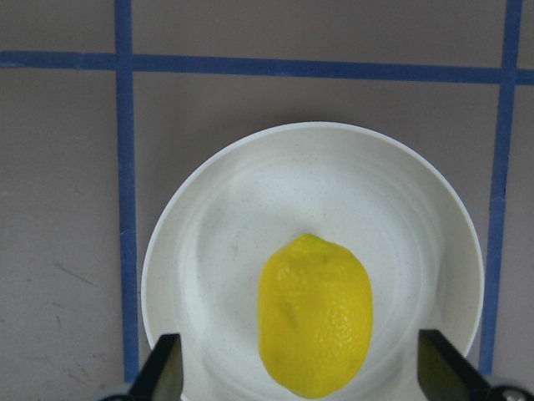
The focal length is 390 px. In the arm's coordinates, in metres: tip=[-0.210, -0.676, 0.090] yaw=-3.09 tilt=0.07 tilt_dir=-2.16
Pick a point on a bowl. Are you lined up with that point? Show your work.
Bowl: at (342, 183)
Where the gripper would land: (291, 319)
Offset right in the image ≈ 0.037 m
Offset up in the image ≈ 0.063 m
Image right, in the arm's axes = (cos(yaw), sin(yaw)) = (cos(-3.09), sin(-3.09)) = (-0.999, -0.052)
Image up, in the arm's axes = (-sin(yaw), cos(yaw)) = (0.052, -0.999)
Move = offset right * image right + offset up * image up = 0.037 * (-0.999, -0.052) + 0.063 * (0.052, -0.999) = (-0.034, -0.065) m
Target = tip + move = (-0.210, -0.676) + (-0.034, -0.065) = (-0.244, -0.741) m
Distance to move = sqrt((-0.034)^2 + (-0.065)^2) = 0.073 m
Lined up (within 0.02 m)? 0.073 >= 0.02, so no
